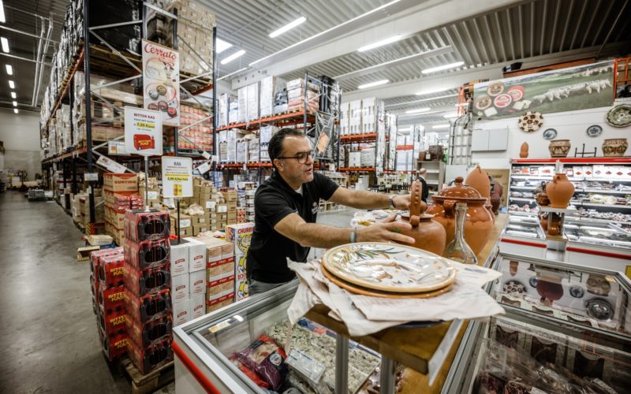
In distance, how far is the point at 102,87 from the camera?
4301 mm

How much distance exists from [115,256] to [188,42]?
4.18 metres

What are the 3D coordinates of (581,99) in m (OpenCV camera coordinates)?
(5.67, -2.07, 5.52)

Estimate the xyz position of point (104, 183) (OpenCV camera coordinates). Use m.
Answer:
(-4.42, -0.27, 5.43)

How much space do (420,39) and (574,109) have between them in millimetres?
4679

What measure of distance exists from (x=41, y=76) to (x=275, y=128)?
13795 millimetres

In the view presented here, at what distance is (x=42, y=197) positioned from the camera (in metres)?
12.9

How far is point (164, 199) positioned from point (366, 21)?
20.9 feet

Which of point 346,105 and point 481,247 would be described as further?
point 346,105

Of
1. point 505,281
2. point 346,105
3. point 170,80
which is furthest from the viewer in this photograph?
point 346,105

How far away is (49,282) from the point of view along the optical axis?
12.1 ft

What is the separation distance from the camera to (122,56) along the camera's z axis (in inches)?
164

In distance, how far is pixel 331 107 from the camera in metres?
6.40

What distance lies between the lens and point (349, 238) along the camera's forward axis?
98 cm

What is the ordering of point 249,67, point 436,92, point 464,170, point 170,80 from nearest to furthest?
point 170,80, point 464,170, point 249,67, point 436,92

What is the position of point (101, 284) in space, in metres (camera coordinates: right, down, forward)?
(-1.86, 0.76, 2.25)

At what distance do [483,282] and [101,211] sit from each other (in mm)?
7503

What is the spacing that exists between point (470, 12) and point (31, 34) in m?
13.4

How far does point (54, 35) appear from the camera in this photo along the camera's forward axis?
31.1 ft

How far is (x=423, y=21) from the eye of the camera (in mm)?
6961

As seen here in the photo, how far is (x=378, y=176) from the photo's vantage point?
8.08 metres

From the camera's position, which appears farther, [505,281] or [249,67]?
[249,67]

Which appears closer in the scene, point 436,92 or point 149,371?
point 149,371
